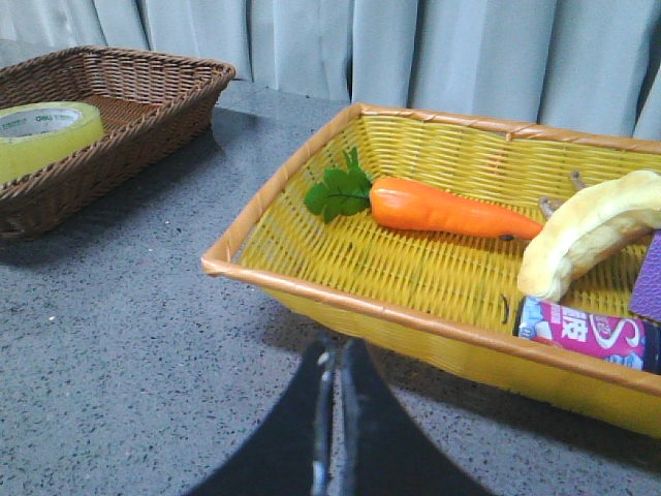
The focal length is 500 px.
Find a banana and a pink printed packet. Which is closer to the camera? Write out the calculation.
Banana: at (589, 231), depth ≈ 34.2 cm
Pink printed packet: at (578, 330), depth ≈ 27.1 cm
Depths: 27.1 < 34.2
Closer to the camera: pink printed packet
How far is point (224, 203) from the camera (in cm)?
47.0
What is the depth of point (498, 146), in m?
0.46
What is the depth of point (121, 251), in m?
0.40
